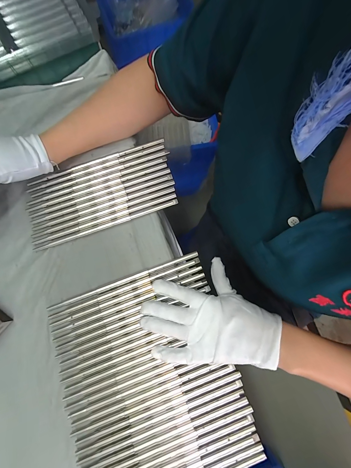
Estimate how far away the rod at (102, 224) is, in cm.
31.3
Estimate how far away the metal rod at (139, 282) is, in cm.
29.8
